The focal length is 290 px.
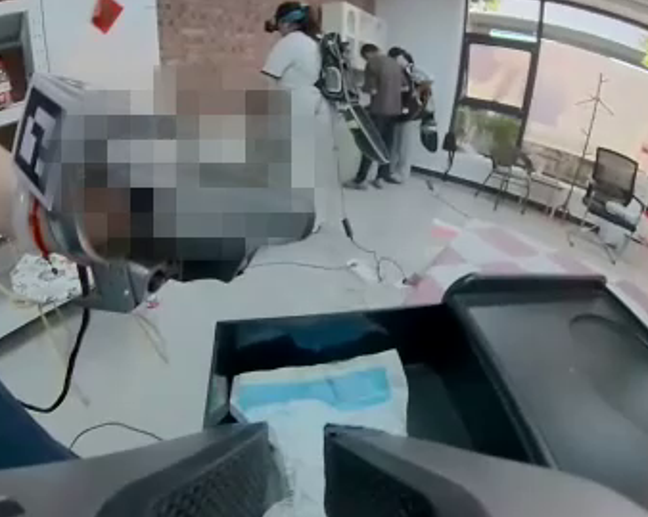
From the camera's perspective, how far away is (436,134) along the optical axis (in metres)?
3.478

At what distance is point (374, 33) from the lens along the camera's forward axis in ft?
9.987

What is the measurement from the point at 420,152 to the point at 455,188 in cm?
78.8

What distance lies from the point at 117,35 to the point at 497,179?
3.855 metres

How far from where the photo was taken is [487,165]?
3437mm

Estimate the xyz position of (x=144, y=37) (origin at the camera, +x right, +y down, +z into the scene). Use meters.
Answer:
(-0.828, -1.091, 1.055)

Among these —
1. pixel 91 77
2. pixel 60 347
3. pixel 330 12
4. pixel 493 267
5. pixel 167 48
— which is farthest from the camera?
pixel 330 12

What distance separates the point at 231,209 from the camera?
0.139 m

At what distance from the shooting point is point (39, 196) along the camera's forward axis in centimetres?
12.5

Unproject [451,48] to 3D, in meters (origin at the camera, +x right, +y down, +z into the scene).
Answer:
(1.678, -2.704, 3.194)

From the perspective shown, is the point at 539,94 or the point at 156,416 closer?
the point at 156,416

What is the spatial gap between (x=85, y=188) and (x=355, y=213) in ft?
8.453

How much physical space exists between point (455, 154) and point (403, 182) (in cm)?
95.1

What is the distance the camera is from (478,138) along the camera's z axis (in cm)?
361.7

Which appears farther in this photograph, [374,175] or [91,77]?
[374,175]

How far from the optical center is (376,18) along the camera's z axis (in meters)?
2.969

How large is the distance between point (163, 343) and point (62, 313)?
73.7cm

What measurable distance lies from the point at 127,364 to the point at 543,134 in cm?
464.0

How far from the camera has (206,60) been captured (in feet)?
6.374

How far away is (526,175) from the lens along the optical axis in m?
2.980

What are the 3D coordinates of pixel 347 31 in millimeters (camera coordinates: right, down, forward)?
(296, -2395, 2654)

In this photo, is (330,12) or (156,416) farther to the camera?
(330,12)

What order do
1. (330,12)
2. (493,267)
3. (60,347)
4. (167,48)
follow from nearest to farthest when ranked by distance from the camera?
(493,267)
(60,347)
(167,48)
(330,12)
